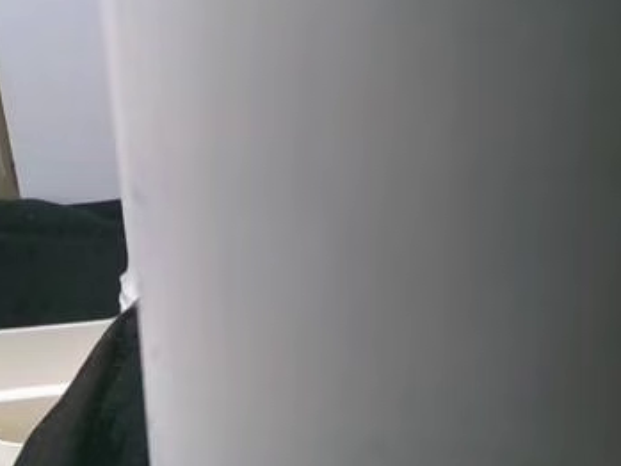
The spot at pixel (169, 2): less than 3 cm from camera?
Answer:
No
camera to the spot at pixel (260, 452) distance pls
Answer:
Estimated at 6.5 cm.
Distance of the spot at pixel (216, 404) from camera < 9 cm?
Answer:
Yes
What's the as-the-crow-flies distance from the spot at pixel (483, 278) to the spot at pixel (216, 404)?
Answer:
The distance is about 2.7 cm.
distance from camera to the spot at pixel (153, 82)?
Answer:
The camera is 6.0 cm from the spot at pixel (153, 82).
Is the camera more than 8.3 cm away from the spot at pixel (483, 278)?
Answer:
No
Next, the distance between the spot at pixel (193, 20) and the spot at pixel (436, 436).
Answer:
Just about 4.0 cm.
